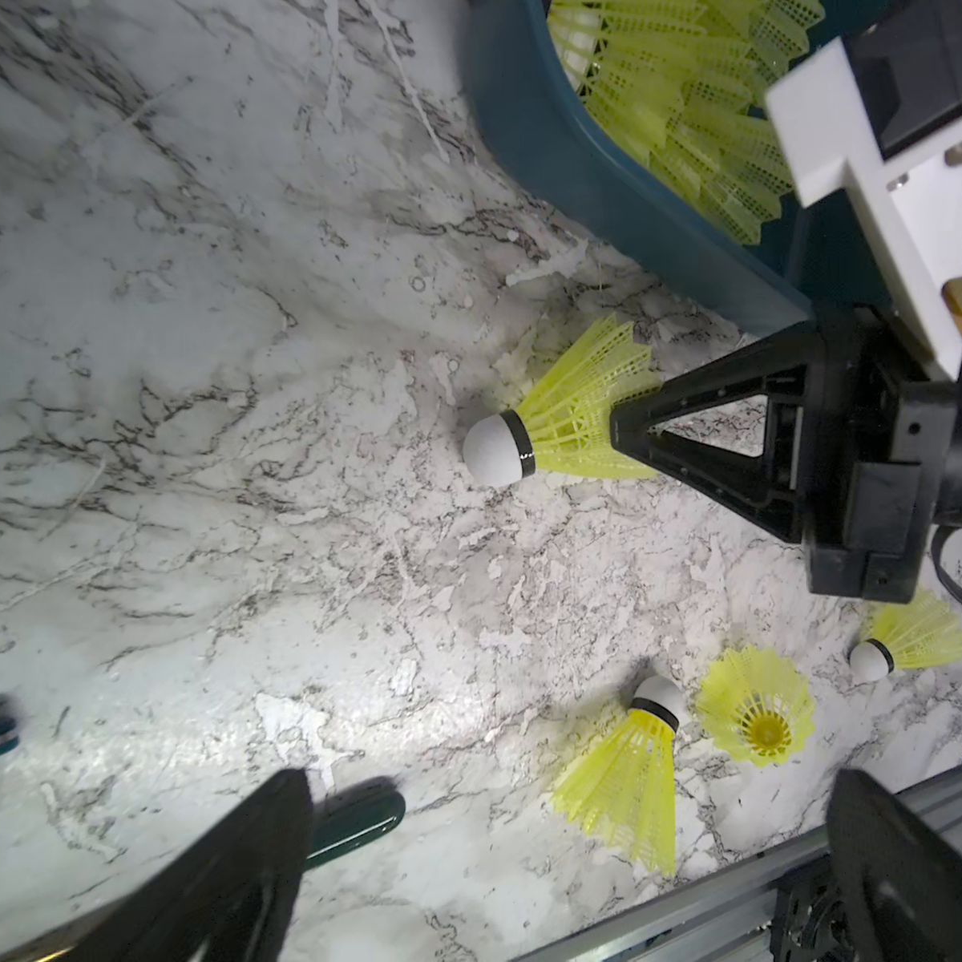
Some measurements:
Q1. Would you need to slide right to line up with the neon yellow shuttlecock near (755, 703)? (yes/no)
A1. Yes

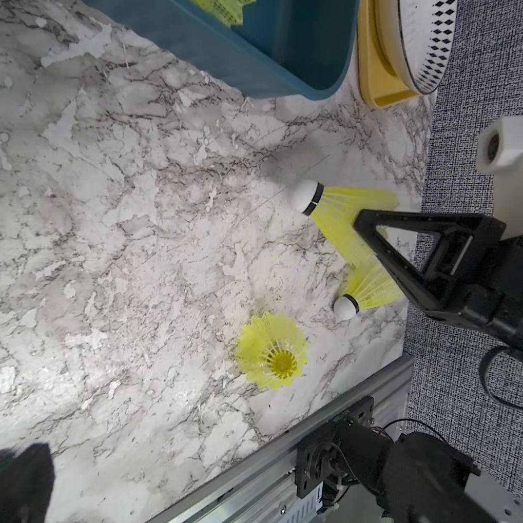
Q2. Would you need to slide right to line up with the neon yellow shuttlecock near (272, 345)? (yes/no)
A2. Yes

